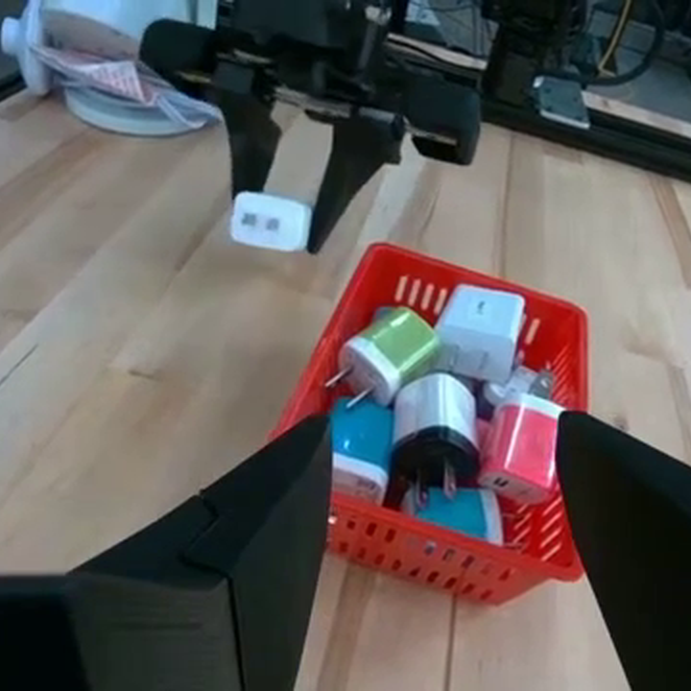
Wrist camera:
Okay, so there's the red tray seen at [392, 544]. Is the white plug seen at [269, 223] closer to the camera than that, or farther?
Farther.
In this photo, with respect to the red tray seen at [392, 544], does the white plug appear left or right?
Left.
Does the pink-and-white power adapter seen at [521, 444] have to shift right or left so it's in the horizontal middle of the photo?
Left.
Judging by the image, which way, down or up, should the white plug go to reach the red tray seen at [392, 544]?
Down.
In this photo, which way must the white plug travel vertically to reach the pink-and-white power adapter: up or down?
Down.
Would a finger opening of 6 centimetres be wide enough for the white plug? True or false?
True.
